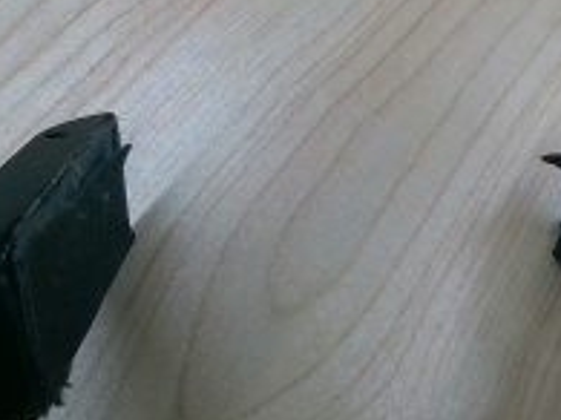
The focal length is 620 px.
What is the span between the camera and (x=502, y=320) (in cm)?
10.7

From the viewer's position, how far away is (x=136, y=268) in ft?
0.364

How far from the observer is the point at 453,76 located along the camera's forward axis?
12.1cm

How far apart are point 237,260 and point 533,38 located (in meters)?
0.074

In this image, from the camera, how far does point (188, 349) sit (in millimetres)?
107

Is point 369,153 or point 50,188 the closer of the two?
point 50,188

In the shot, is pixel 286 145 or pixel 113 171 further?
pixel 286 145

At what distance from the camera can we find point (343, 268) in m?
0.110

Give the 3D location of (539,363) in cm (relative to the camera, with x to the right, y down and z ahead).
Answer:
(4.4, 2.6, 10.5)

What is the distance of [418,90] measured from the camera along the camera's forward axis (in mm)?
120

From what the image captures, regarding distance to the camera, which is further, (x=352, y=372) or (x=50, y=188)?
(x=352, y=372)

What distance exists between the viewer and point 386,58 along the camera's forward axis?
4.81 inches

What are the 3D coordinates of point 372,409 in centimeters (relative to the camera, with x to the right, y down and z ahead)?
(1.5, 3.3, 10.4)

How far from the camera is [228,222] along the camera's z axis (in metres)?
0.113

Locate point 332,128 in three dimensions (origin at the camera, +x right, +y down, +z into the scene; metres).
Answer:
(0.010, -0.016, 0.118)

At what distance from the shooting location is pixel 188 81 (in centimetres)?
12.1

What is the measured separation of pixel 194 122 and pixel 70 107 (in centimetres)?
2.4

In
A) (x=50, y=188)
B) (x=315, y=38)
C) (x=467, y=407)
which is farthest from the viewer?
(x=315, y=38)

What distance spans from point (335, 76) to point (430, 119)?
20 millimetres

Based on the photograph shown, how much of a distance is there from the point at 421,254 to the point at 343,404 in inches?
1.14

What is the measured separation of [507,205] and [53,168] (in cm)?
7.8

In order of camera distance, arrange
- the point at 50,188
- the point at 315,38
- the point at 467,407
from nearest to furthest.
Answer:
the point at 50,188, the point at 467,407, the point at 315,38
